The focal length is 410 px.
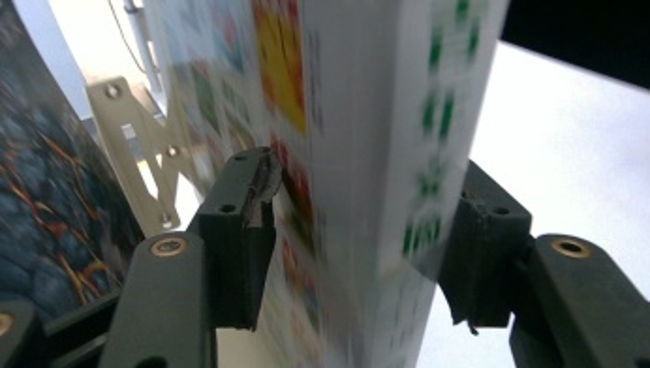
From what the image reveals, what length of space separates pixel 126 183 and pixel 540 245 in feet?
0.89

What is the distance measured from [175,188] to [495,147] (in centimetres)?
32.3

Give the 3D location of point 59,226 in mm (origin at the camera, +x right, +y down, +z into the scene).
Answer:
(-105, 17, 158)

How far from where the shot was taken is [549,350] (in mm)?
67

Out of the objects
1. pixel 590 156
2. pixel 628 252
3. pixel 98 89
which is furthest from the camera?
pixel 590 156

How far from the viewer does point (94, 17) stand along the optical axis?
2246 mm

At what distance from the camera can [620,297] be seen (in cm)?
6.1

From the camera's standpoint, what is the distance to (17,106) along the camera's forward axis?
16.6 centimetres

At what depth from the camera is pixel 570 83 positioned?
53.6 centimetres

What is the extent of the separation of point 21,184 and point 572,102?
0.55m

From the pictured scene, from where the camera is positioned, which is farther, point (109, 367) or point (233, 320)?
point (233, 320)

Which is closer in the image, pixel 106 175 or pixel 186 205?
pixel 106 175

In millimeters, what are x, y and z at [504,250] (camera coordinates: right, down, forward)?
(34, 13, 77)

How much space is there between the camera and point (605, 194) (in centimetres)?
37.4

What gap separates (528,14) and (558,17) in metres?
0.14

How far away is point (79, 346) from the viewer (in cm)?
6.6

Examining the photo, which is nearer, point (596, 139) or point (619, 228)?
point (619, 228)

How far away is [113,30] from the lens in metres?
2.28

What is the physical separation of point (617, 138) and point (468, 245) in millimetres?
465

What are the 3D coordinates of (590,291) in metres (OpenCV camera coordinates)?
(0.040, 0.016, 0.062)

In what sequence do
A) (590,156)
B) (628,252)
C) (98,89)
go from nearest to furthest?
1. (98,89)
2. (628,252)
3. (590,156)

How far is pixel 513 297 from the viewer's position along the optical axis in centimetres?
7.7
